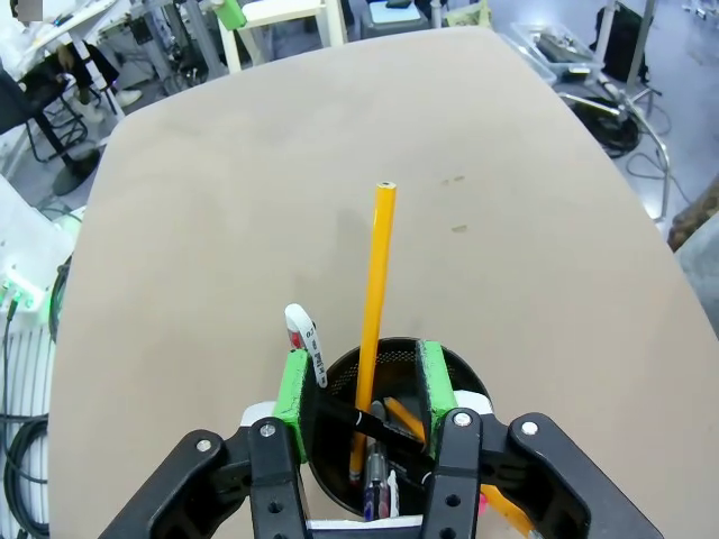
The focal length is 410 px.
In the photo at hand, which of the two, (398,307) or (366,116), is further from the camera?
(366,116)

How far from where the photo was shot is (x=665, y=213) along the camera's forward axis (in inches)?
49.06

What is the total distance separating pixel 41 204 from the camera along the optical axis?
181.4cm

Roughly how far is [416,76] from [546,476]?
47.3 centimetres

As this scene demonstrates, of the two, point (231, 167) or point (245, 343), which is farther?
point (231, 167)

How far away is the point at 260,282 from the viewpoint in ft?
1.073

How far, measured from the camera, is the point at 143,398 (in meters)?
0.286

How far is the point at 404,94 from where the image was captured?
43.3 centimetres

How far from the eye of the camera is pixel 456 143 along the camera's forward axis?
38.2 cm

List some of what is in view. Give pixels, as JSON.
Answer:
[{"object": "yellow-orange pencil", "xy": [372, 302]}, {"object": "dark pen", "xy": [370, 425]}]

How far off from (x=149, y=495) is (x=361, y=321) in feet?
0.749

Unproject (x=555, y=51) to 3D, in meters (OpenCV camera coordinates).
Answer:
(0.943, -1.106, 1.598)

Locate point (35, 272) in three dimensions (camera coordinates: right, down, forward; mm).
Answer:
(-506, -12, 493)

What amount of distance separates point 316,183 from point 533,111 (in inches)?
9.84

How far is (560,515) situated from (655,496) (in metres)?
0.218

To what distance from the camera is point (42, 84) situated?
4.750ft

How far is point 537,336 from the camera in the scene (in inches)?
10.73

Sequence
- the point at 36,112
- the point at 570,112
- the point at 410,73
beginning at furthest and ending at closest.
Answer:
1. the point at 36,112
2. the point at 410,73
3. the point at 570,112
